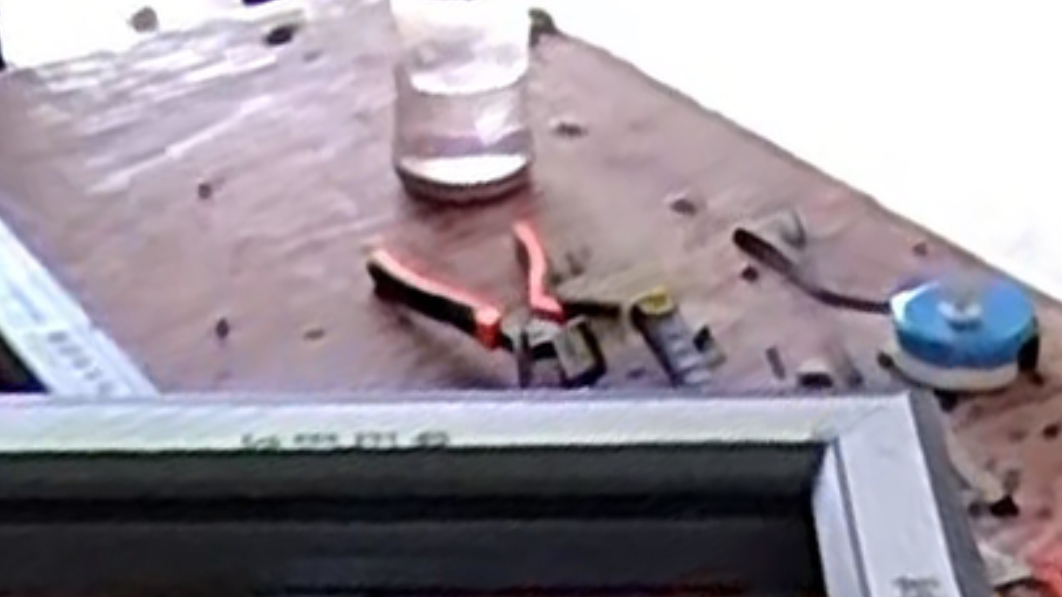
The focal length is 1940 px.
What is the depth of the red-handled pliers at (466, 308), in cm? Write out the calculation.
Opposite edges: (376, 246), (595, 383)
Actual size across the view ≈ 13.2 cm
Apparent size = √((595 - 376)² + (383 - 246)²) = 258 px
Distance = focal length · actual size / apparent size = 1940 · 13.2 / 258 = 99.3 cm
